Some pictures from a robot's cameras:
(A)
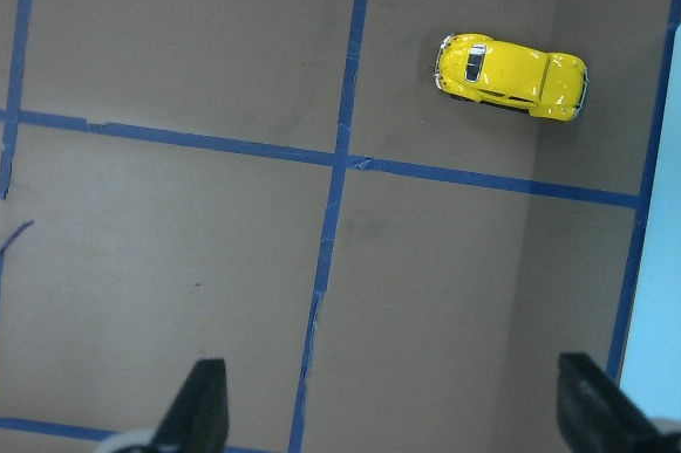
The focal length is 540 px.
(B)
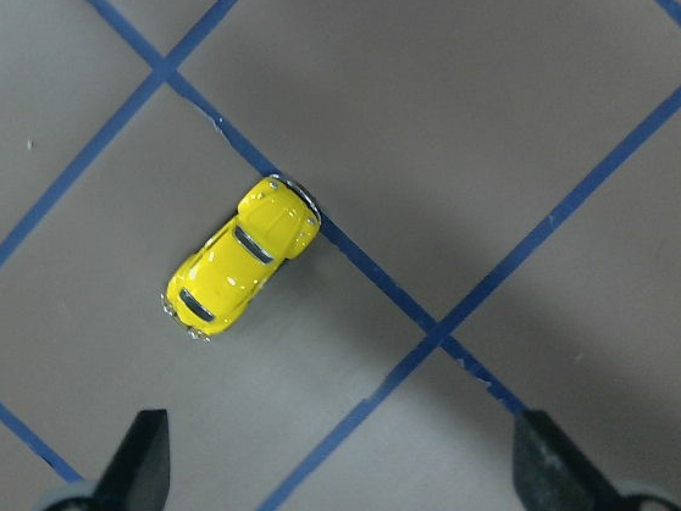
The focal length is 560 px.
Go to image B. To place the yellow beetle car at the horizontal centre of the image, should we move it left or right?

right

